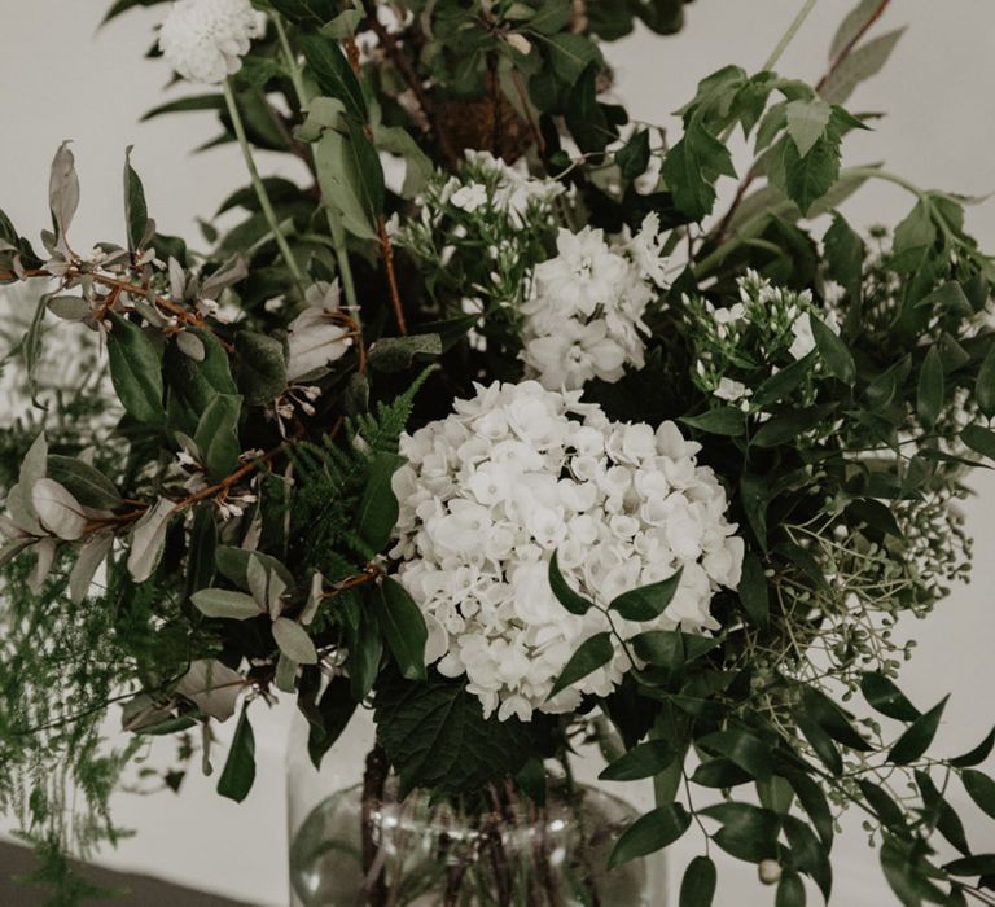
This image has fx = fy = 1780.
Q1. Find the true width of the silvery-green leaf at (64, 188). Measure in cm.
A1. 1.3

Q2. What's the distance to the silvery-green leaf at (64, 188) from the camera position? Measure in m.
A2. 0.759

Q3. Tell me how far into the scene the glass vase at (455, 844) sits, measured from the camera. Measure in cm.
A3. 92.5

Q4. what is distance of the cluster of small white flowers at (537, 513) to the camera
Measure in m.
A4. 0.754

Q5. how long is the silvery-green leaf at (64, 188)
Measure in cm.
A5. 4.0

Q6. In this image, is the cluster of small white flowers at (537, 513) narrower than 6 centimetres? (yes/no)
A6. no

